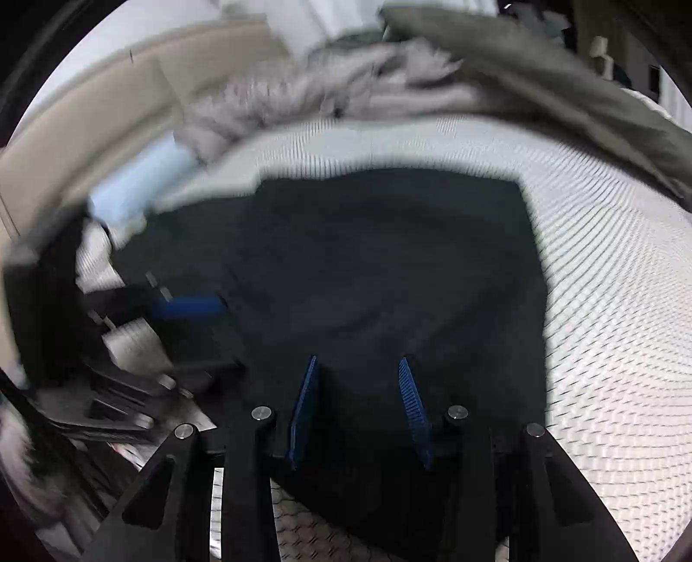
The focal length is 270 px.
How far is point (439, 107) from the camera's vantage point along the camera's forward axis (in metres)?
0.432

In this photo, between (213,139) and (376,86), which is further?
(213,139)

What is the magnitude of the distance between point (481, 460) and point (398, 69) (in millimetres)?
644

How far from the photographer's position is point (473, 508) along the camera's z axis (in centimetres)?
4.0

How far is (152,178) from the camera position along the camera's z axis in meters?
0.553

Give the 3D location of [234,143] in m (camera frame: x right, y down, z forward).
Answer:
(-0.368, -0.462, 0.653)

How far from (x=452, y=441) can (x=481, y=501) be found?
0.085 feet

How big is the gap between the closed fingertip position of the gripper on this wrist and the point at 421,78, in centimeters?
58.6

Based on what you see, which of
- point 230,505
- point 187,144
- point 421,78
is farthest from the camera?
point 187,144

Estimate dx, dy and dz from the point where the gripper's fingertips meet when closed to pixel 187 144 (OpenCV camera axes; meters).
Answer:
(-0.514, -0.498, 0.465)

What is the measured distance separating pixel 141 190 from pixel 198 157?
201 mm

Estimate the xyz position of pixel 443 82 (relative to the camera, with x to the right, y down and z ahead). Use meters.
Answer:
(0.185, -0.447, 0.401)

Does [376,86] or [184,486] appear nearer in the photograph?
[184,486]

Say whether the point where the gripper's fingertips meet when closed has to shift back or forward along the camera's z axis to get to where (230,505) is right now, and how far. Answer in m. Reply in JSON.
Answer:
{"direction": "back", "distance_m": 0.089}

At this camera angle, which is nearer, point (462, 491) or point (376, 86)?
point (462, 491)

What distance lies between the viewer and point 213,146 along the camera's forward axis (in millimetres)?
619

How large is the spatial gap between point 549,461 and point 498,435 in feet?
0.068

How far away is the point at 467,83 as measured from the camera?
383mm

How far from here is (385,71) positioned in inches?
16.62

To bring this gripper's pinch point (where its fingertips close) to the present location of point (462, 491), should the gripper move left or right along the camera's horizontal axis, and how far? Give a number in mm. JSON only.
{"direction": "right", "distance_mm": 24}

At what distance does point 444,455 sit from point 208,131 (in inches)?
35.92

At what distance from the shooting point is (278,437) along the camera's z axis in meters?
0.070

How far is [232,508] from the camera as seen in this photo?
0.131 feet

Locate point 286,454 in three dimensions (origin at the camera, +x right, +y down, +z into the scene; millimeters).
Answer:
(-20, 45, 64)

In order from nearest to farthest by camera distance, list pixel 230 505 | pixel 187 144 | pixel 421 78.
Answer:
1. pixel 230 505
2. pixel 421 78
3. pixel 187 144

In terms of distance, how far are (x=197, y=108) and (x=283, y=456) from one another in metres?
0.987

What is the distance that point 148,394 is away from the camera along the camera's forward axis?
0.127 m
